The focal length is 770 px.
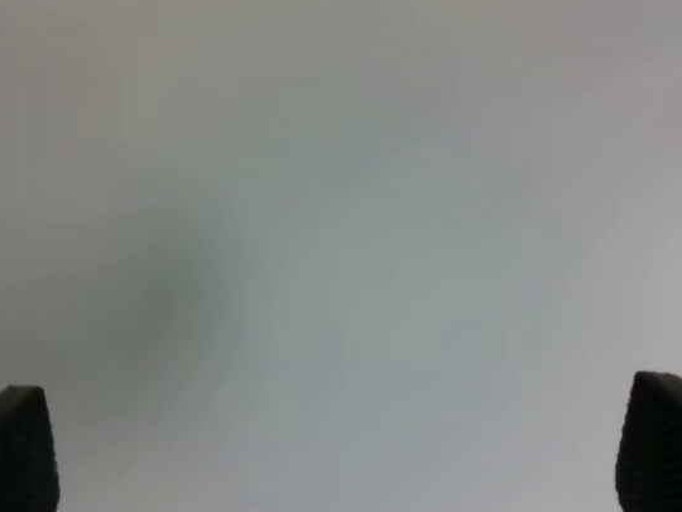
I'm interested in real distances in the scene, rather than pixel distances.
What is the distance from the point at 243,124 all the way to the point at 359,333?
86 millimetres

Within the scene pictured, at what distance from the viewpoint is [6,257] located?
225 mm

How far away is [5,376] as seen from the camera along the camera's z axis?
8.40 inches

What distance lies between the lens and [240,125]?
27.6 cm

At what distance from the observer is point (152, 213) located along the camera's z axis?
249 millimetres

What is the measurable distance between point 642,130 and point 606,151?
2.8cm

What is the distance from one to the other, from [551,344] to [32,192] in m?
0.191

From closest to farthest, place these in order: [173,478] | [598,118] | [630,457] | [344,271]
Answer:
[630,457], [173,478], [344,271], [598,118]

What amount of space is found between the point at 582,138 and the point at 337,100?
11.8cm

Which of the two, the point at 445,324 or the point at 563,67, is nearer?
the point at 445,324

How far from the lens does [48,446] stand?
0.117 m

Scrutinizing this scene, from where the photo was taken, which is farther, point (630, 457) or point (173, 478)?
point (173, 478)

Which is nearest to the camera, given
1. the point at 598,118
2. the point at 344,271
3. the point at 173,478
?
the point at 173,478

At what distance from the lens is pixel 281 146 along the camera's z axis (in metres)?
0.280

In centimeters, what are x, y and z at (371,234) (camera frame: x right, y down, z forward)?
(1.1, -0.8, 28.1)

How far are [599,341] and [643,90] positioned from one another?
0.457 feet

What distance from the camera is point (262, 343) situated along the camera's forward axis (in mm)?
248

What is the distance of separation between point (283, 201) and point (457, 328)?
0.256ft

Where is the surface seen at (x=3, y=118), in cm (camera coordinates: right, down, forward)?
(-10.6, -4.3, 24.0)

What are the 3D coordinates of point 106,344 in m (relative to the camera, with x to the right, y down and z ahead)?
(-0.070, 0.026, 0.228)

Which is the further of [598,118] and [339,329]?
[598,118]

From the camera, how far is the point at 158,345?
0.768 ft

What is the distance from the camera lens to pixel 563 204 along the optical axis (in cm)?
32.6
